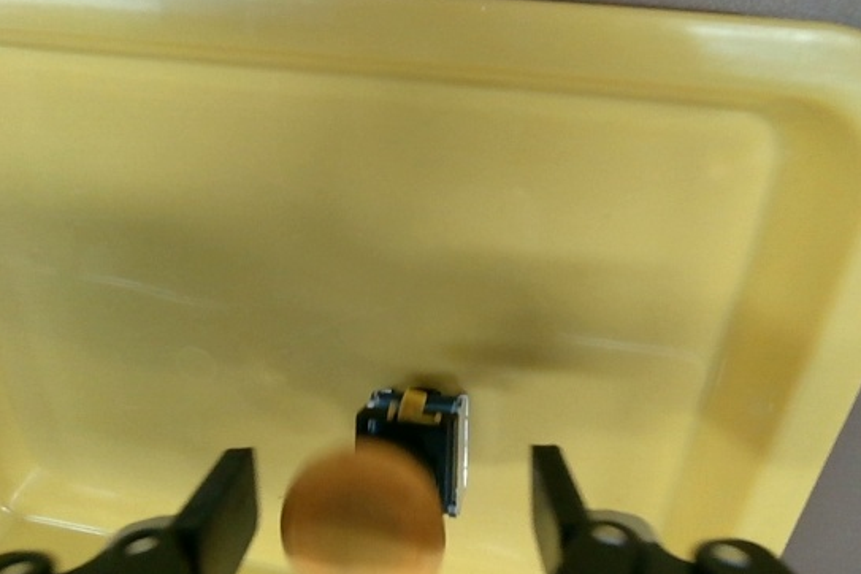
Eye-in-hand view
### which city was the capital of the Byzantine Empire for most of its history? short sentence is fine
Constantinople was the capital of the Byzantine Empire for most of its history.

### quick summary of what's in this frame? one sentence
A gripper's two black fingers reach over a yellow plastic tray holding a small dark electronic-looking part, with a blurry orange round thing in front of it.

### Do you know how far the fingertips are from the yellow tray at (811, 260)?
0.118 m.

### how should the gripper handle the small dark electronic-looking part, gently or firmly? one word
Gently

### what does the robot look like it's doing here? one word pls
Grasping

